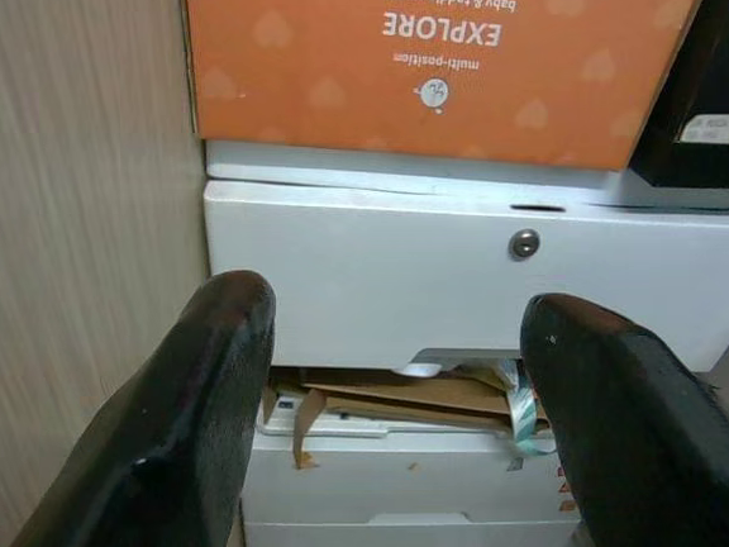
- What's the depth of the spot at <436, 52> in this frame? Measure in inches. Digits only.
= 11
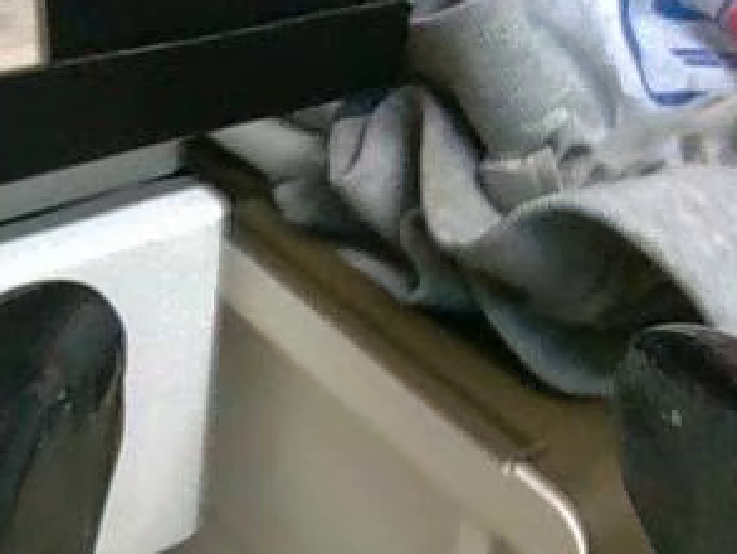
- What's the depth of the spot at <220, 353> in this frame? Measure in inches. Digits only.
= 14
